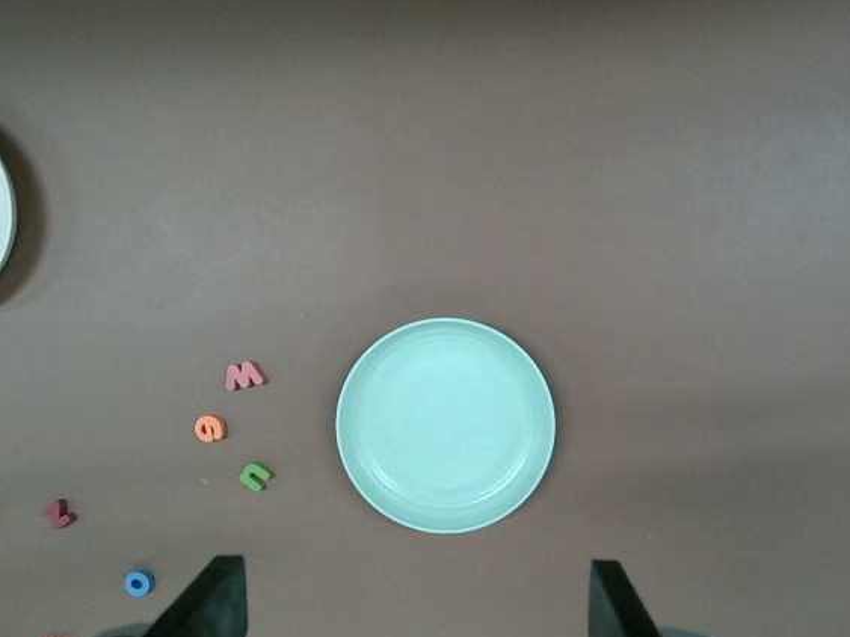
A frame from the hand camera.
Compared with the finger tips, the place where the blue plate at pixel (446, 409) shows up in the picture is higher.
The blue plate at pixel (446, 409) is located 38.4 cm from the end effector's fingertips.
